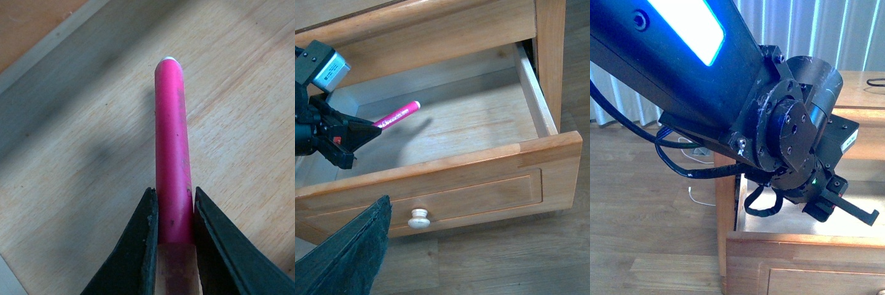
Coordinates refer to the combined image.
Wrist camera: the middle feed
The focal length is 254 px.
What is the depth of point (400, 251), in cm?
64.8
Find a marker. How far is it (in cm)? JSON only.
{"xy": [400, 113], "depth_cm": 40.9}
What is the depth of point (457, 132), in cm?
41.0
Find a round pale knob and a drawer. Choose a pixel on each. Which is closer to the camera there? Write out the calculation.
Round pale knob: at (418, 217), depth ~ 28.8 cm
Drawer: at (475, 181), depth ~ 25.6 cm
Compare the depths: 25.6 < 28.8
Closer to the camera: drawer
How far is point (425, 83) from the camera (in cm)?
49.4
